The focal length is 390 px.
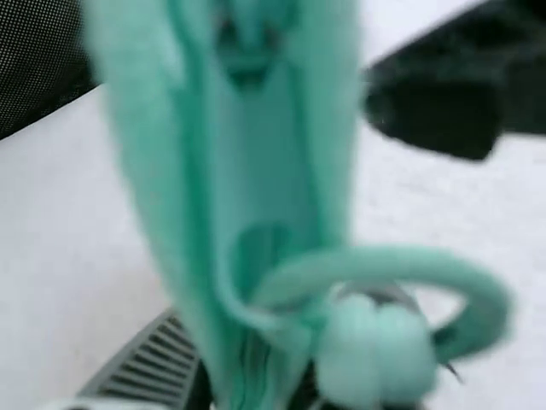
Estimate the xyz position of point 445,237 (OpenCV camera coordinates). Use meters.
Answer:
(0.096, 0.019, 0.207)

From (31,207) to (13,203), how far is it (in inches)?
0.66

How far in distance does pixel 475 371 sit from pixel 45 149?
30.6 centimetres

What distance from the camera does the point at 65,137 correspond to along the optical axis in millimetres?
293

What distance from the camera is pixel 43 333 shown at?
0.713ft

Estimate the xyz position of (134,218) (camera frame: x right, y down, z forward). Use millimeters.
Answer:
(-83, 11, 246)

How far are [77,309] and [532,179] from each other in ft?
0.873

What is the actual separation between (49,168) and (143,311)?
0.138 m

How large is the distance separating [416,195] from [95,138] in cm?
22.5

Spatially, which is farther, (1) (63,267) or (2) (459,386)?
(1) (63,267)

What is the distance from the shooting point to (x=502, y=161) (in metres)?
0.224

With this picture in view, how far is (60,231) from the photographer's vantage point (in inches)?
9.87

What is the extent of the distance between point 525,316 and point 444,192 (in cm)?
7.3

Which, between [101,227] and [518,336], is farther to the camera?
[101,227]

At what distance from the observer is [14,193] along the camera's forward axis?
27.3 cm

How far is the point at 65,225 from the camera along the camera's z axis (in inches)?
9.93

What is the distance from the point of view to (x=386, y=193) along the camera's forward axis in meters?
0.224

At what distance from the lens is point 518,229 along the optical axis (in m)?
0.203

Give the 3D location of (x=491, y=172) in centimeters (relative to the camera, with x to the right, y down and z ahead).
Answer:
(12.9, -1.6, 22.2)

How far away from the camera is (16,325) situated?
22.3 centimetres
